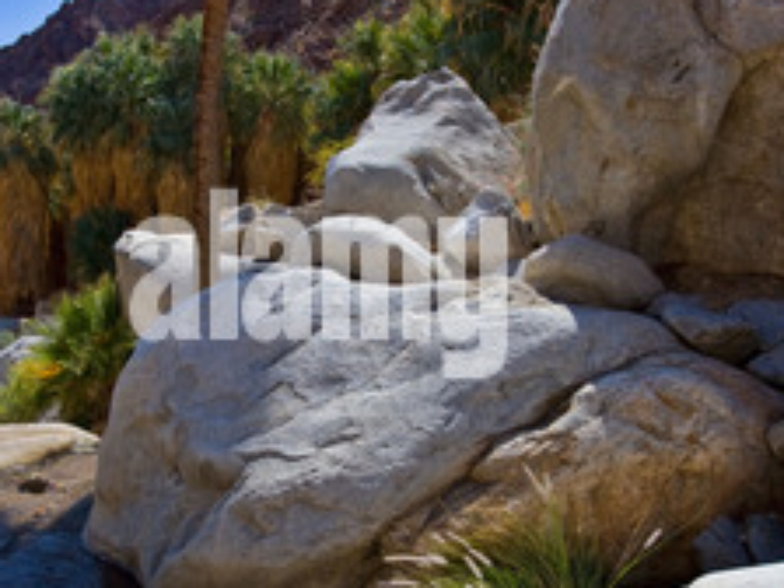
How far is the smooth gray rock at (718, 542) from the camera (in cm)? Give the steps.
Edge pixels: (722, 516), (722, 572)
True size ≈ 26.0 cm
Size in the image = 572 - 516 = 56 px
Focal length ≈ 900 px
Distance = focal length * true size / size in the image = 900 * 26.0 / 56 = 417.9 cm
